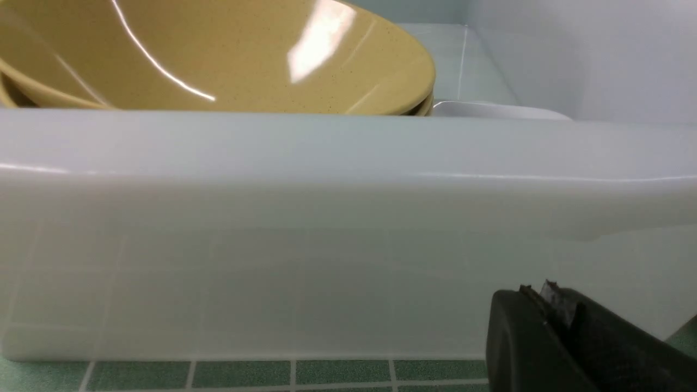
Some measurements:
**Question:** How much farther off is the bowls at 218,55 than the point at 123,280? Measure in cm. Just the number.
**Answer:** 16.6

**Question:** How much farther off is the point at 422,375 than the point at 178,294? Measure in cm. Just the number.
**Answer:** 5.0

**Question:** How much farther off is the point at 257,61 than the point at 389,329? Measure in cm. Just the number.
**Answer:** 13.5

